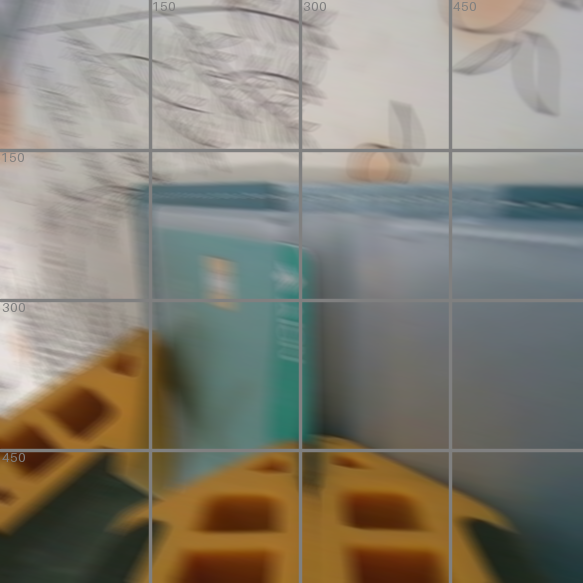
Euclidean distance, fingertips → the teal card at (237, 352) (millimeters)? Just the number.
29

